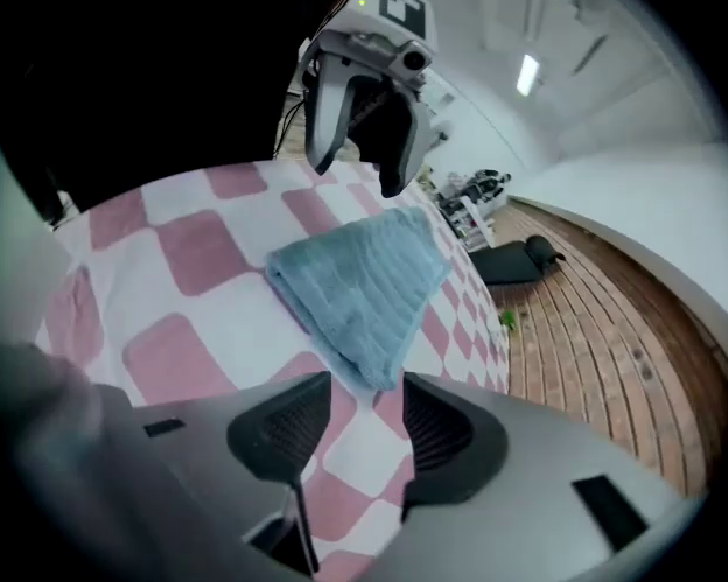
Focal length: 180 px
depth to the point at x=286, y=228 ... 18 centimeters
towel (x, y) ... x=366, y=280
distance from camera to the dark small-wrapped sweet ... not in the image
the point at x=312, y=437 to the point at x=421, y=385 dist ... 8 centimeters
